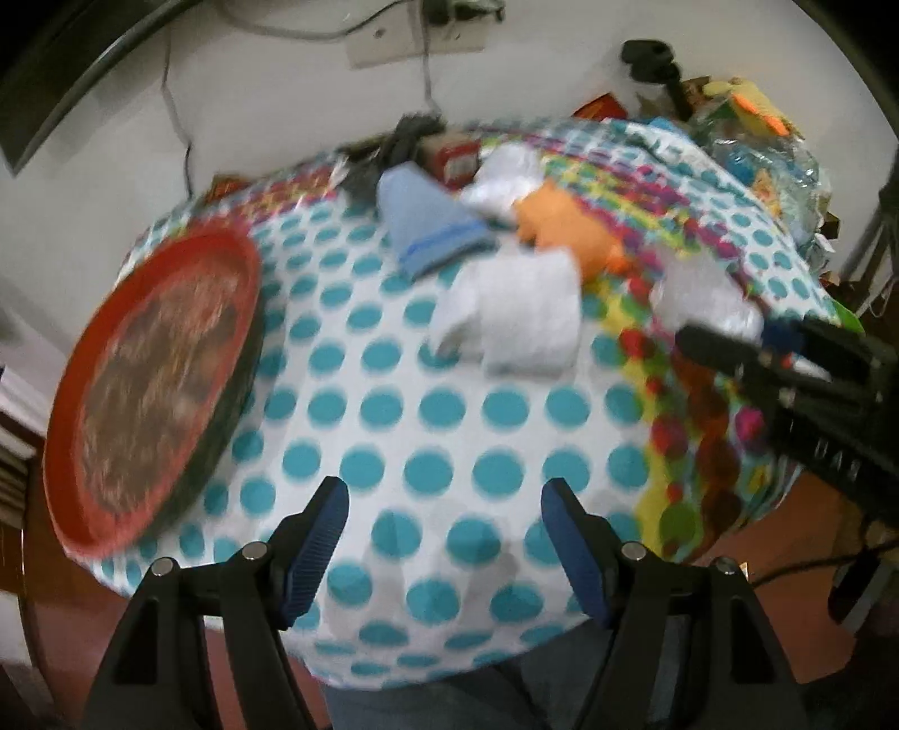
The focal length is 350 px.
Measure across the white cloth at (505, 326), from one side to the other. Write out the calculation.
Actual size ≈ 5.9 cm
Edge pixels: (505, 255), (505, 372)
Size in the image = 372 - 255 = 117 px
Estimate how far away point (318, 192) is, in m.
0.31
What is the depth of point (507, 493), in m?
0.16
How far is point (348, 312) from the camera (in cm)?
22.0
